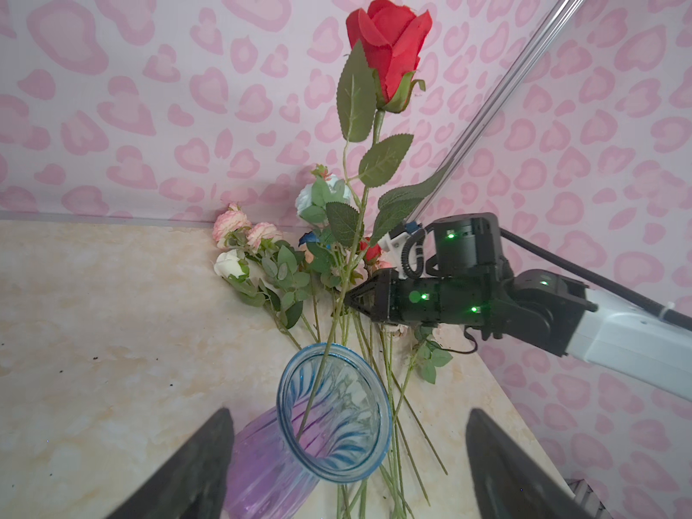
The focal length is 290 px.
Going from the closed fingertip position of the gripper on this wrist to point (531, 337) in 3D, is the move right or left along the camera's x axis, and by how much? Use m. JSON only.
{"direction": "right", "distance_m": 0.185}

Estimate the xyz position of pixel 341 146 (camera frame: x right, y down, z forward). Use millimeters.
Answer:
(-12, -234, 641)

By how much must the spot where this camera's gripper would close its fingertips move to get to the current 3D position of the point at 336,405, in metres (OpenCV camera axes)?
(-0.008, 0.077, 0.179)

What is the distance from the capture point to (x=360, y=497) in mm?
399

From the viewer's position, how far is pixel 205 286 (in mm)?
498

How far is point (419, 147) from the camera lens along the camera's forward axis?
75.6 cm

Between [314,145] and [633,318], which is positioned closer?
[633,318]

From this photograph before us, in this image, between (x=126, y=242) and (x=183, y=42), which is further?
(x=126, y=242)

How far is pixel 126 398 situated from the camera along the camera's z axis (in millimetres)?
350

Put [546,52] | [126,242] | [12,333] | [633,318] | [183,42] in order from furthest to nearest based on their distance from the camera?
[546,52] → [126,242] → [183,42] → [12,333] → [633,318]

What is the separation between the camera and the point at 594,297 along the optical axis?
285 mm

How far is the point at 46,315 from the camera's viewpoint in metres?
0.365

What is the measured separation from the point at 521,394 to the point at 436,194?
21.91 inches

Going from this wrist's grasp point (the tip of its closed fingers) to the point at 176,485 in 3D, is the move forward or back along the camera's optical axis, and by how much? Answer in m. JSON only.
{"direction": "back", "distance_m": 0.029}

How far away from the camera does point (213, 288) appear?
501mm

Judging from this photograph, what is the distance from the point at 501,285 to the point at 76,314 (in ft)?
1.726

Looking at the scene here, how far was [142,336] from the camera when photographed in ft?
1.319

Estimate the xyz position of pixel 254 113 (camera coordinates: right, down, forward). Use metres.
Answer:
(-0.160, -0.239, 0.508)

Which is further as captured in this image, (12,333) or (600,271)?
(600,271)

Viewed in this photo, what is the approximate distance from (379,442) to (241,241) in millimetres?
440

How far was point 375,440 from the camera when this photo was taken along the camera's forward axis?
0.763 ft

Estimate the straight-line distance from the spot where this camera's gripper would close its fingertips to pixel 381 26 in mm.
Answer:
212

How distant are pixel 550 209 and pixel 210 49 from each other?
73.9 centimetres

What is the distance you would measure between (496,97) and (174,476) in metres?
0.887

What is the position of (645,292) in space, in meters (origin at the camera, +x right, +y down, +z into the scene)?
(0.582, 0.060, 0.561)

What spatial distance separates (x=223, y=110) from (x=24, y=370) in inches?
16.19

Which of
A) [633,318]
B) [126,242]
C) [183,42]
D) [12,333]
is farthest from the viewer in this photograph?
[126,242]
